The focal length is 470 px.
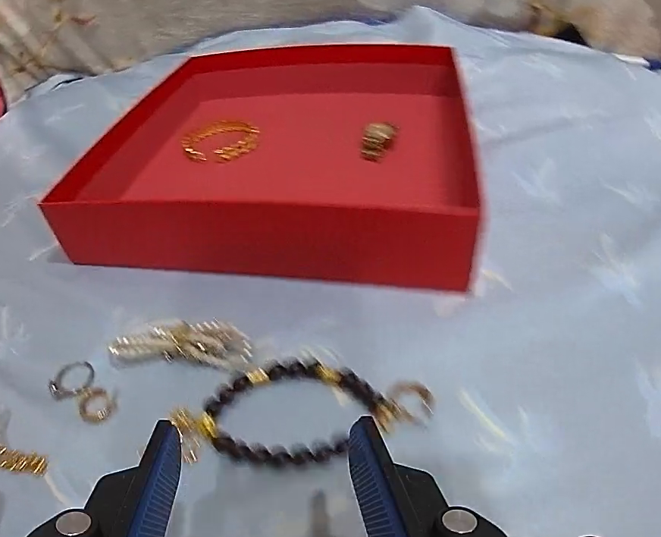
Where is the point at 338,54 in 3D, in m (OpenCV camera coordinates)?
(0.012, -0.187, 0.382)

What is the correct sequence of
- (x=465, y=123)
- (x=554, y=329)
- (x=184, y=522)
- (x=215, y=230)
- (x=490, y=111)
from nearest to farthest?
1. (x=184, y=522)
2. (x=554, y=329)
3. (x=215, y=230)
4. (x=465, y=123)
5. (x=490, y=111)

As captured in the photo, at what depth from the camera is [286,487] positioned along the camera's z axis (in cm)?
15.9

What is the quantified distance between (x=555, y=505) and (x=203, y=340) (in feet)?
0.530

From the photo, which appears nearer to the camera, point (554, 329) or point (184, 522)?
point (184, 522)

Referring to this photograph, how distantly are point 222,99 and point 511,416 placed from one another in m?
0.380

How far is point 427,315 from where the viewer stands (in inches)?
8.55

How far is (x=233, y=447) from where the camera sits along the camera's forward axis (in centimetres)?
16.8

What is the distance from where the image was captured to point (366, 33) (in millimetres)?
467

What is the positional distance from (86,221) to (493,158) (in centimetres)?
26.9

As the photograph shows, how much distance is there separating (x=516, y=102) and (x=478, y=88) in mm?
38

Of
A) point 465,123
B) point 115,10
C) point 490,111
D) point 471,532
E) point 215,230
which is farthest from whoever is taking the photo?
point 115,10

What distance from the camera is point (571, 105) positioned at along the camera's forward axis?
1.151 feet

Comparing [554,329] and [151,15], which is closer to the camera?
[554,329]

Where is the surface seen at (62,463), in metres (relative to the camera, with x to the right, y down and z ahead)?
(-0.114, 0.083, 0.164)

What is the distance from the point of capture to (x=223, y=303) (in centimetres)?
23.3

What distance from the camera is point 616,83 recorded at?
360mm

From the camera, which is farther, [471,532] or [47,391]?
[47,391]

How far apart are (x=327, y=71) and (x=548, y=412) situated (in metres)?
0.333

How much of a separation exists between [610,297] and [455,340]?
3.73 inches

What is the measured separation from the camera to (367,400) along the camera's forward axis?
7.21 inches

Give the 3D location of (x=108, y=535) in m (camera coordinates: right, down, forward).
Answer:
(-0.037, 0.045, 0.063)

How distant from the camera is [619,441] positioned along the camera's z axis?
0.522 ft
